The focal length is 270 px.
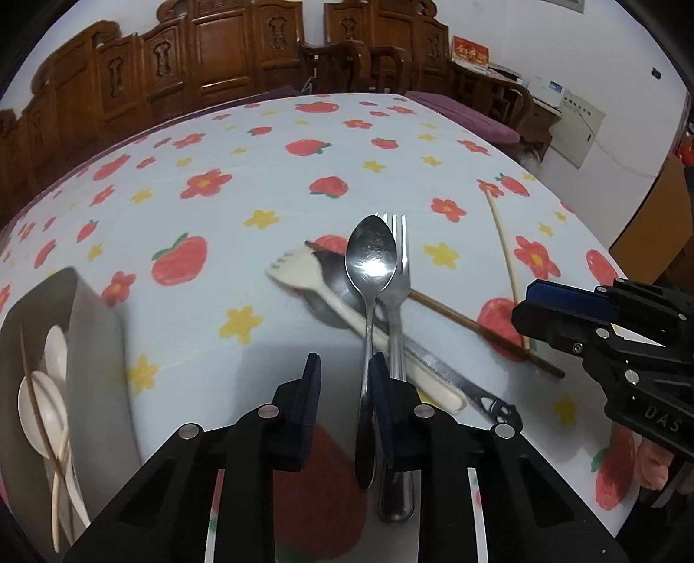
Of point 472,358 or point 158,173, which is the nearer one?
point 472,358

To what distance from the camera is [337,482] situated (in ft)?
0.337

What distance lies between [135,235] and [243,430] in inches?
8.73

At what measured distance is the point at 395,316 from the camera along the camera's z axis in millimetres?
142

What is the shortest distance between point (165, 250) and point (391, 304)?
0.176 meters

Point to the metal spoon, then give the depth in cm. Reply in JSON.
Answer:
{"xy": [371, 256], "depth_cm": 14.2}

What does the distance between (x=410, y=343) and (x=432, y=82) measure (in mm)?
1501

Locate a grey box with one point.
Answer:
(96, 347)

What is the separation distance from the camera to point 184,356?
13.1 cm

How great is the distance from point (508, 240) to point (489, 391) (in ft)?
0.491

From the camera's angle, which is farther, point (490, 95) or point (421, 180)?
point (490, 95)

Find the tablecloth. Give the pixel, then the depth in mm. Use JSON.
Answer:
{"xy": [269, 173], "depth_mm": 240}

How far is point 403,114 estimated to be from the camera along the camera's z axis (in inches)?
15.64

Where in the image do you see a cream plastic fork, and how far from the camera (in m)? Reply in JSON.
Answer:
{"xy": [299, 273], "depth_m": 0.146}

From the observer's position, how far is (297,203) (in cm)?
21.3

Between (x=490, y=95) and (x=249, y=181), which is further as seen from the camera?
(x=490, y=95)

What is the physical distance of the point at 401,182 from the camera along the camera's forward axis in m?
0.246

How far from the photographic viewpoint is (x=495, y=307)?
166 millimetres

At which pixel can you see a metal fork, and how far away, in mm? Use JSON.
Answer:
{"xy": [399, 269], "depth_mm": 149}

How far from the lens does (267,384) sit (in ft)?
0.420

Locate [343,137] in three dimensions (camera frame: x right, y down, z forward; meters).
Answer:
(-0.004, -0.202, 0.302)

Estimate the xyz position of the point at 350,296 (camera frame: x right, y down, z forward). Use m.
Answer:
(0.002, 0.001, 0.142)
